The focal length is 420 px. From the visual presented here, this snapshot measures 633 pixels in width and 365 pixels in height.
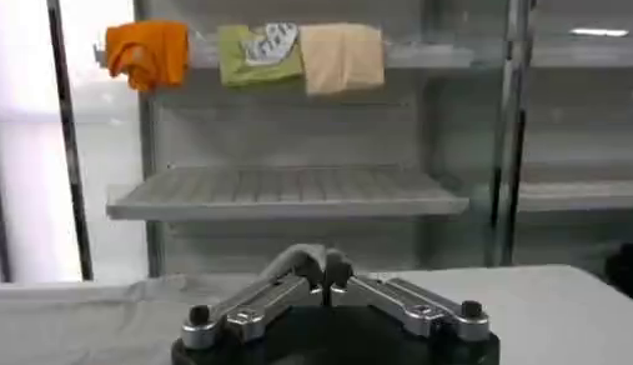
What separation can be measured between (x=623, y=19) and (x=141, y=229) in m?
1.741

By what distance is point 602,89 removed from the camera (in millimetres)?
1388

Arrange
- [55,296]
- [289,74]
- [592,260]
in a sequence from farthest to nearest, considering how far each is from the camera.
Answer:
[592,260]
[289,74]
[55,296]

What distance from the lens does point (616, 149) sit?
4.722ft

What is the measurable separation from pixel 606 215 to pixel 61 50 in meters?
1.714

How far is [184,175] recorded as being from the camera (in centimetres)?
127.9

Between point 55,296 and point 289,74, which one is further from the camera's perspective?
point 289,74

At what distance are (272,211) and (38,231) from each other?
1.185 meters

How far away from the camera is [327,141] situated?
4.495 feet

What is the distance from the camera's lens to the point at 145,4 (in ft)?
4.197

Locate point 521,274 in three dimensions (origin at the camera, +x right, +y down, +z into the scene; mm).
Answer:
(247, 111, 500)

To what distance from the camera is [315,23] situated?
1322mm

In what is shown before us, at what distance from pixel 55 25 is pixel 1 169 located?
107.4cm

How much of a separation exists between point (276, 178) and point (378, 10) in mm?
629

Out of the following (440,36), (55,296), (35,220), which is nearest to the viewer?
(55,296)

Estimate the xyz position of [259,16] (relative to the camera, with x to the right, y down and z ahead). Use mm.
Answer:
(-184, -525, 1310)

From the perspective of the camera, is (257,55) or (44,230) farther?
(44,230)

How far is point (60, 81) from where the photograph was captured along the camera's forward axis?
0.827m

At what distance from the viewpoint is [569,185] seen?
1.203 meters

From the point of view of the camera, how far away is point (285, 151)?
1.370 meters

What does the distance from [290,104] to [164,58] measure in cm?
48.4

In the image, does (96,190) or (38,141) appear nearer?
(96,190)

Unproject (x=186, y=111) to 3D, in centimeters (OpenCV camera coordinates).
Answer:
(-41.9, -22.7, 132.6)
